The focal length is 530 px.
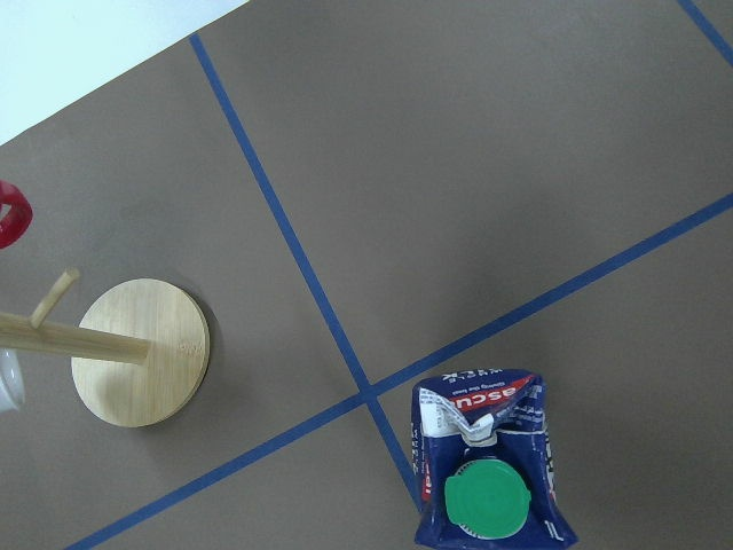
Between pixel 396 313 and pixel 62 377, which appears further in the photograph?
pixel 62 377

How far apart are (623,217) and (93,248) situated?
0.47m

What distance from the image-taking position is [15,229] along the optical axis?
0.25 m

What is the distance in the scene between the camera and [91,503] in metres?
0.45

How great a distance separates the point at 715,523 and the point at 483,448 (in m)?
0.25

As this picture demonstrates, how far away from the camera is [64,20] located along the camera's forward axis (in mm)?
606

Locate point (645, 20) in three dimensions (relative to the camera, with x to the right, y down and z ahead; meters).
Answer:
(0.241, -0.224, 0.459)

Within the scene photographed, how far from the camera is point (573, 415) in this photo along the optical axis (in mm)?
404

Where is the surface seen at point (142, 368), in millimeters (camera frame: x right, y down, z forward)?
(-191, 77, 454)

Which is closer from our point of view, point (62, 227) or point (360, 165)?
point (360, 165)

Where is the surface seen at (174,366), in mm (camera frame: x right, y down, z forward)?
(-163, 74, 450)

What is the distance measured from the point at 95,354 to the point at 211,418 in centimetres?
10.7

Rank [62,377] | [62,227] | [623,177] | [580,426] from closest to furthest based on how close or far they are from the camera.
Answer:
[580,426]
[623,177]
[62,377]
[62,227]

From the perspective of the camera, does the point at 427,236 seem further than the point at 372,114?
No

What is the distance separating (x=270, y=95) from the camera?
1.655 ft

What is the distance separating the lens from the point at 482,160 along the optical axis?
45.7 cm

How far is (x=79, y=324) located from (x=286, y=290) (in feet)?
0.62

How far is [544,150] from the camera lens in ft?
1.48

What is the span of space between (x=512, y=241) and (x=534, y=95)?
0.13 m

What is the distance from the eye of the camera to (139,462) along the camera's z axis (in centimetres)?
45.0

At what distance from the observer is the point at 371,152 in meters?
0.47

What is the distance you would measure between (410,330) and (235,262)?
0.17 m

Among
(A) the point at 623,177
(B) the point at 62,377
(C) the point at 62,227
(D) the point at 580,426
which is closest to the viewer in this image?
(D) the point at 580,426
